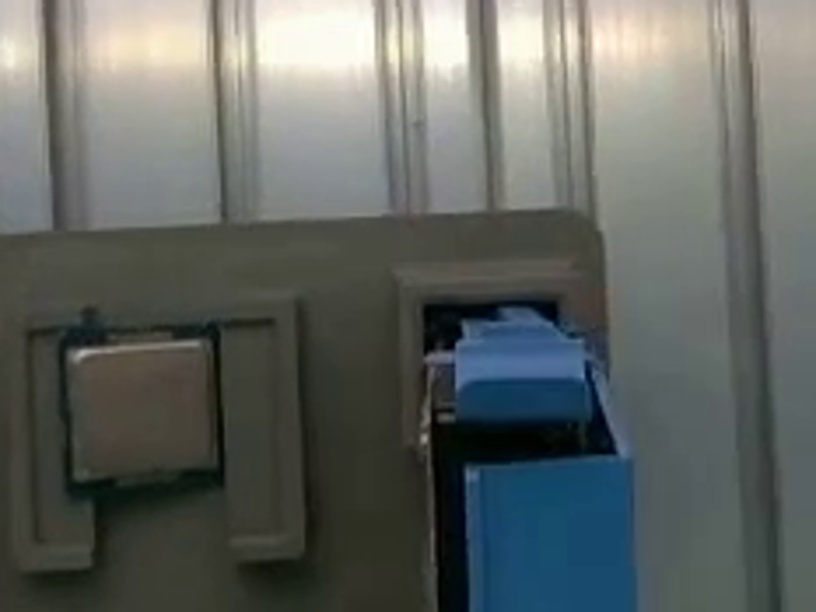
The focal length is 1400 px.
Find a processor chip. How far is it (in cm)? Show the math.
Location: (134, 410)
Opposite edges: (69, 412), (216, 403)
Apparent size = sqrt((216 - 69)^2 + (412 - 403)^2) = 147 px
Real size: about 3.2 cm
Depth = focal length * real size / apparent size = 1400 * 3.2 / 147 = 30.5 cm
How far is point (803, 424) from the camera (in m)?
0.332
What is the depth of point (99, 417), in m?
0.307
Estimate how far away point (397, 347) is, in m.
0.319
